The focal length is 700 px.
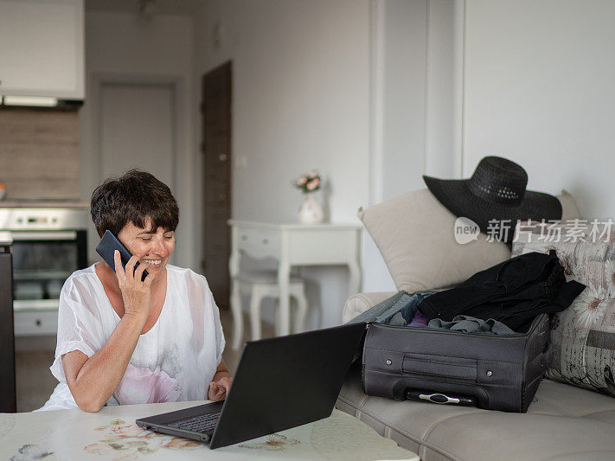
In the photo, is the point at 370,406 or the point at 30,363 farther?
the point at 30,363

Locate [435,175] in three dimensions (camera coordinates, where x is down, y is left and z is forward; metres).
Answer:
(-0.30, -0.70, 3.81)

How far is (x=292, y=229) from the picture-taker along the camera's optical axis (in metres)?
3.88

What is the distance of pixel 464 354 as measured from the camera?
1650 millimetres

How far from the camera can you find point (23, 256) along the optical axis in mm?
4496

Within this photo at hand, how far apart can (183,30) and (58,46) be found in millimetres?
2885

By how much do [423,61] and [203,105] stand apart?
3840 millimetres

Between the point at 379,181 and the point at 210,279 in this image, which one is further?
the point at 210,279

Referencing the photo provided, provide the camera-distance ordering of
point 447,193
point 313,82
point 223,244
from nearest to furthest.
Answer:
point 447,193 → point 313,82 → point 223,244

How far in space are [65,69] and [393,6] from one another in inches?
94.1

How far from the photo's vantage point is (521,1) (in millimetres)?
3016

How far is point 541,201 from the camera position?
2.48m

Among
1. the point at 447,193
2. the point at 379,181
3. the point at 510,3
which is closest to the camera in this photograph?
the point at 447,193

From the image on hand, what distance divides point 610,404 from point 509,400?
0.31 meters

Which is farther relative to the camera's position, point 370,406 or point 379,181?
point 379,181

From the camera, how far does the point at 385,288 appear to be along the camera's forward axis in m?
3.72

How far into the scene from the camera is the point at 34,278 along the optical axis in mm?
4552

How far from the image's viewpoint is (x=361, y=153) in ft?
13.1

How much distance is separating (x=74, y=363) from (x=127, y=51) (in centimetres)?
654

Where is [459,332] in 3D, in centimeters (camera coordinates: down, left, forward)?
(24, -36, 167)

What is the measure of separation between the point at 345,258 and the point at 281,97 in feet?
5.71

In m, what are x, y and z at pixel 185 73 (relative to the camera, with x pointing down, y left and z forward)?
(-1.70, 1.32, 7.54)

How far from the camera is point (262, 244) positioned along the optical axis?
416 centimetres
